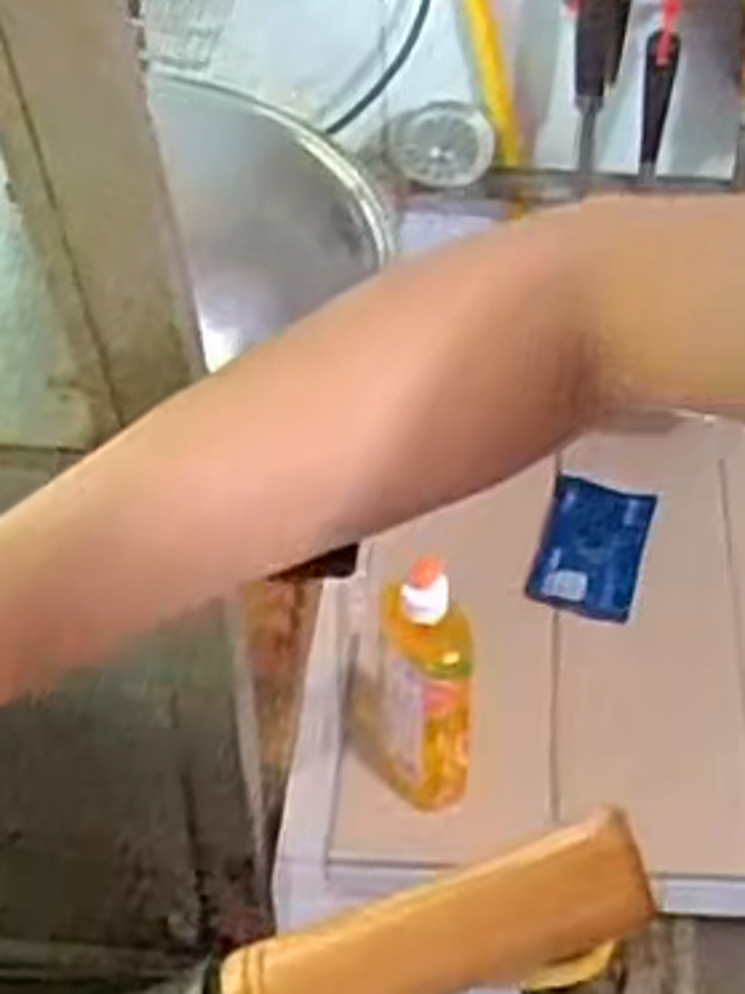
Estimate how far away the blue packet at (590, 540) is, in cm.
121.5
